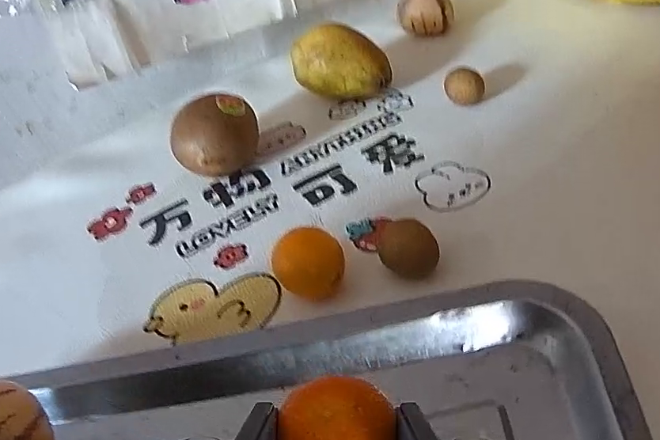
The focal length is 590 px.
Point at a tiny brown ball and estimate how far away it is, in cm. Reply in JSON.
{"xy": [407, 243], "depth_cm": 27.1}
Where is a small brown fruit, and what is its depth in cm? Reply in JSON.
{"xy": [213, 129], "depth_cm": 34.5}
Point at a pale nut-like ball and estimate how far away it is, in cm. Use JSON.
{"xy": [424, 11], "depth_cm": 44.4}
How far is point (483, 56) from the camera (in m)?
0.419
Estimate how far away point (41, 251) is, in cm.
36.8
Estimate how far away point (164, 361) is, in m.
0.239
